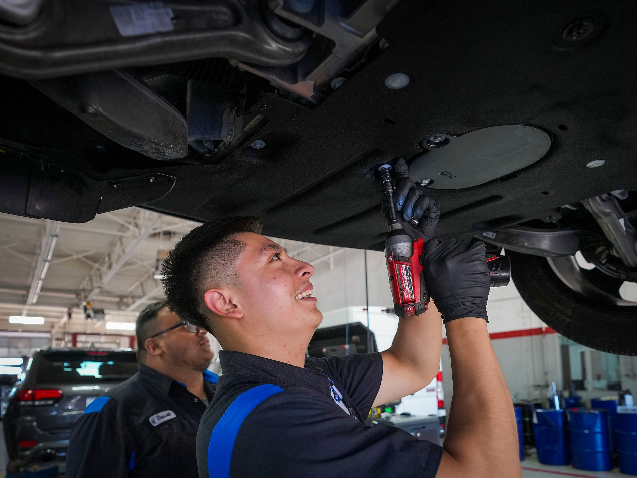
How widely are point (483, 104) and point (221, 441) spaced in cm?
92

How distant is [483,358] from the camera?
45.4 inches

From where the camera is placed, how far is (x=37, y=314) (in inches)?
930

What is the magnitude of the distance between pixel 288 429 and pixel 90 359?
4.27 meters

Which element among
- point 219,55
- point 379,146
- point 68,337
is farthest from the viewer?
point 68,337

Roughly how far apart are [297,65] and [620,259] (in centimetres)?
167

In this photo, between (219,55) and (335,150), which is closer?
(219,55)

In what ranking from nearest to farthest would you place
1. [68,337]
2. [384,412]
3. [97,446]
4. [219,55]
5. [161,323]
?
1. [219,55]
2. [97,446]
3. [161,323]
4. [384,412]
5. [68,337]

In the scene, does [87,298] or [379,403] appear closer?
[379,403]

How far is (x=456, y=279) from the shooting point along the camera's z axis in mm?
1252

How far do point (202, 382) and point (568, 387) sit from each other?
7604 millimetres

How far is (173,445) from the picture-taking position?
79.1 inches

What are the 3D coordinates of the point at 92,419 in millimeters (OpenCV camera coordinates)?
(-916, 729, 2084)

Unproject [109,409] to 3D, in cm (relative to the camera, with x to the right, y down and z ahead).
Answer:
(-86, 70, 212)

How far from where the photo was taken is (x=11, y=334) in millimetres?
25193

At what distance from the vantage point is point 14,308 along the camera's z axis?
74.7ft

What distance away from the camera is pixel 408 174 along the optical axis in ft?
4.69

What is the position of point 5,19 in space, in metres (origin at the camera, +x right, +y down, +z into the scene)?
(-0.40, -0.28, 0.66)

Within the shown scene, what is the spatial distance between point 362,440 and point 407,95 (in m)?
0.70

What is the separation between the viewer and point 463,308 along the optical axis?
1239 millimetres

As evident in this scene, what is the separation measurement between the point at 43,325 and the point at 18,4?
94.5 feet

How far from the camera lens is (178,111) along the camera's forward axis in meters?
1.08

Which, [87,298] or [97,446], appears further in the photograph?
[87,298]
